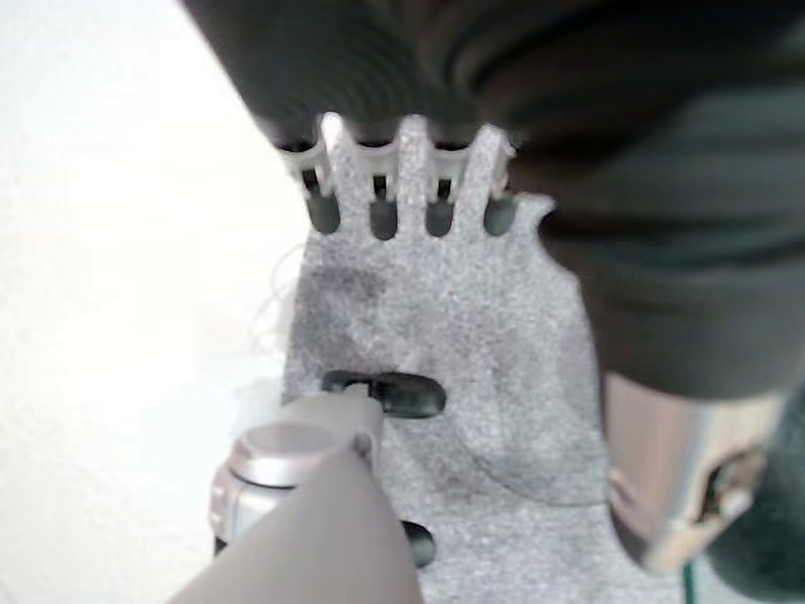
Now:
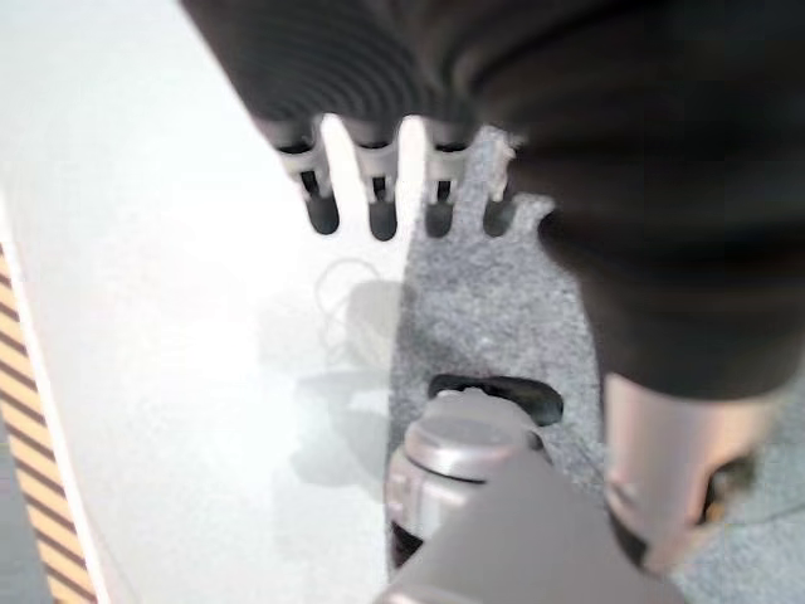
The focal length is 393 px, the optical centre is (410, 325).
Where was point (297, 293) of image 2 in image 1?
[186, 288]
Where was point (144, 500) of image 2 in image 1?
[17, 501]
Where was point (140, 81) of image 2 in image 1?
[15, 56]
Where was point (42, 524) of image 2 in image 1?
out of view
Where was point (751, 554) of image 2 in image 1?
[603, 527]
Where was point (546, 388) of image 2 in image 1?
[431, 383]
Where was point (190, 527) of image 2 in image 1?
[69, 529]
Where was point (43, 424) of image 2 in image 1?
out of view
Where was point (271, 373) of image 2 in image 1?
[157, 369]
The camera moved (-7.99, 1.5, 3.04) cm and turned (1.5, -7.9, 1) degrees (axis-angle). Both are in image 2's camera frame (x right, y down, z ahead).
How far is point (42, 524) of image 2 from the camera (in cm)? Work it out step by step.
Match in image 1: out of view, so can't triangulate
Depth ~ 66.0 cm
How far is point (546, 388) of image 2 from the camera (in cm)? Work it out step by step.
Match in image 1: (431, 383)
Lens distortion: small
With the camera's turn undone = (431, 383) rotated by (-1.5, 7.9, -1) degrees = (487, 394)
Disparity in x = 487 - 546 = -59 px
Pixels from centre = 487 - 410 = 77 px
Depth = (focal length * move right - pixels from centre * move ahead) / disparity = (393 * (-7.99) - 77 * 3.04) / (-59) = (-3140.07 - 234.08) / (-59) = -3374.15 / (-59) = 57.2 cm
